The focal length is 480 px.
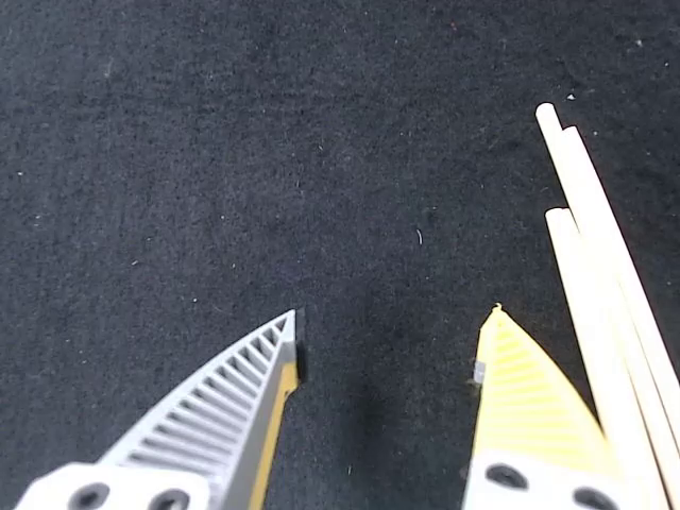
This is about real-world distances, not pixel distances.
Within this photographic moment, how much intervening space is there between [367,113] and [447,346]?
88 millimetres

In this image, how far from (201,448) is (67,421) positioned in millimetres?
89

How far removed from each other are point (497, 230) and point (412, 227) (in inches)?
1.09

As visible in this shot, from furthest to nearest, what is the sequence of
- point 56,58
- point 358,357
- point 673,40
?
point 56,58 → point 673,40 → point 358,357

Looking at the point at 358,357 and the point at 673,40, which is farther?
the point at 673,40

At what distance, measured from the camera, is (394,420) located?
144 mm

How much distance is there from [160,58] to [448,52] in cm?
11.2

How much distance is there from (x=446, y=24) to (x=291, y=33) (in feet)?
0.197

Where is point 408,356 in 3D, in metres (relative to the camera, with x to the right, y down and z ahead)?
(0.022, 0.032, 0.149)

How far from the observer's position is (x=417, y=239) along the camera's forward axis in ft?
0.525

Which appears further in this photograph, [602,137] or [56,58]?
[56,58]

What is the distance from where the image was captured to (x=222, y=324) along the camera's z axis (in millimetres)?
157

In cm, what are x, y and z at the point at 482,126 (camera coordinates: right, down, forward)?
(5.1, -4.5, 17.0)

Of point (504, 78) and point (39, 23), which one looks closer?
point (504, 78)

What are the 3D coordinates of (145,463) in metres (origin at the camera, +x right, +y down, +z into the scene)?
(-0.034, 0.037, 0.084)

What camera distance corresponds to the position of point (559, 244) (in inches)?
6.03

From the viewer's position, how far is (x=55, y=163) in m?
0.181

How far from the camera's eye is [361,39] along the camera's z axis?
0.186 m

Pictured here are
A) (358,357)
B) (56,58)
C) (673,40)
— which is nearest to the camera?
(358,357)

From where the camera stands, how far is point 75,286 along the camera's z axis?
165 mm

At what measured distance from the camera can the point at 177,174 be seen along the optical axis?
0.175 metres

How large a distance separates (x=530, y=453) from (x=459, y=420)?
0.061 metres

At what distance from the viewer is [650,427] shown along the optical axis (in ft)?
0.441
